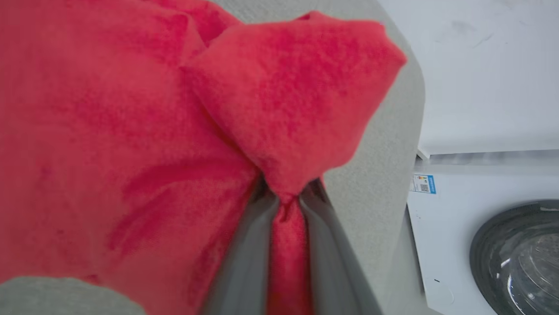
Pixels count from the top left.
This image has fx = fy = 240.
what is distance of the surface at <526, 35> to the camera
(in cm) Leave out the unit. 41.9
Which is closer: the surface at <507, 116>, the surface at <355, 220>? surface at <355, 220>
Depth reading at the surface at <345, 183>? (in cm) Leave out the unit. 23.5
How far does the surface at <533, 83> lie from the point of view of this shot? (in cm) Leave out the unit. 49.2
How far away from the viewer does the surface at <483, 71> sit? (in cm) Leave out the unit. 52.0
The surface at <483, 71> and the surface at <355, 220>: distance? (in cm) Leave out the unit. 54.7
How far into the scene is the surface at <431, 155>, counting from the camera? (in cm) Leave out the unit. 90.2
